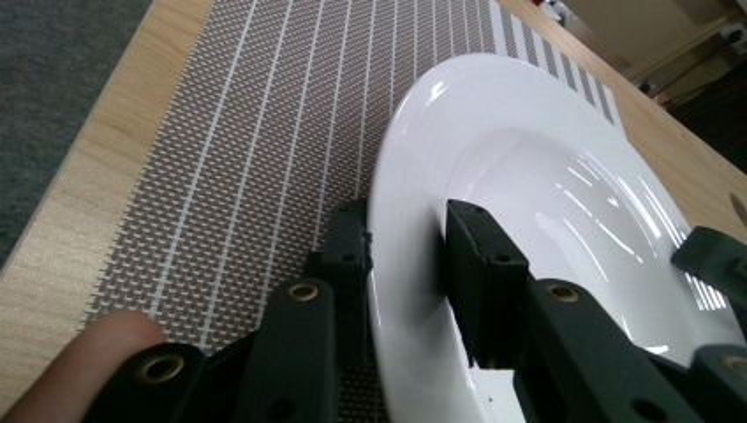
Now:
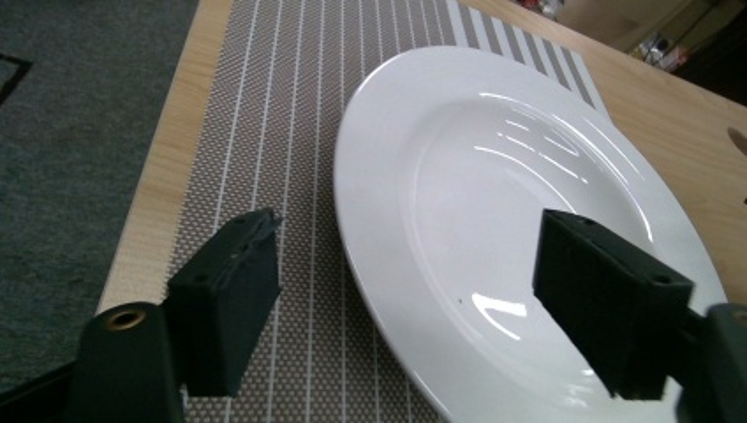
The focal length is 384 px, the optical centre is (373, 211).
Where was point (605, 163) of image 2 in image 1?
[652, 229]
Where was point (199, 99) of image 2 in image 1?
[173, 66]
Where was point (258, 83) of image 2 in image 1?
[259, 58]
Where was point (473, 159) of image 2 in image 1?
[510, 202]
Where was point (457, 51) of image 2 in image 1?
[516, 65]
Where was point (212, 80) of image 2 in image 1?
[196, 41]
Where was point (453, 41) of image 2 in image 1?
[493, 50]
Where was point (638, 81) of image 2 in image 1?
[660, 130]
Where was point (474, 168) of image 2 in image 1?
[511, 214]
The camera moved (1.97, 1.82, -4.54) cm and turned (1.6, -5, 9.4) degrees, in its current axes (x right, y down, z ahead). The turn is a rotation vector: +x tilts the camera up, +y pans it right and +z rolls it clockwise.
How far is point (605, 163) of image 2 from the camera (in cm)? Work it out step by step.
Same point in image 1: (652, 229)
Lens distortion: small
With the camera's turn undone = (652, 229) rotated by (-1.6, 5, -9.4) degrees = (707, 189)
Disparity in x = 707 − 605 = 102 px
Pixels from centre = 707 − 373 = 334 px
Depth = (focal length × move right − pixels from centre × move ahead) / disparity = (384 × 1.97 − 334 × (-4.54)) / 102 = (756.48 − (-1516.36)) / 102 = 2272.84 / 102 = 22.3 cm
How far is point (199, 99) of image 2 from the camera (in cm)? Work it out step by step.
Same point in image 1: (173, 66)
Lens distortion: small
With the camera's turn undone = (173, 66) rotated by (-1.6, 5, -9.4) degrees = (197, 114)
Disparity in y = 114 − 99 = 15 px
Pixels from centre = 114 − 211 = -97 px
Depth = (focal length × move down − pixels from centre × move ahead) / disparity = (384 × 1.82 − (-97) × (-4.54)) / 15 = (698.88 − 440.38) / 15 = 258.5 / 15 = 17.2 cm
